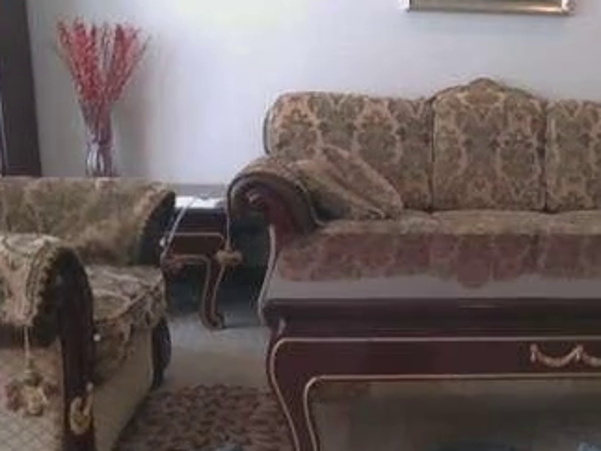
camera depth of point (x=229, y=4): 3.67 m
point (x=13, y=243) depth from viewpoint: 1.38 m
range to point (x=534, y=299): 1.62 m
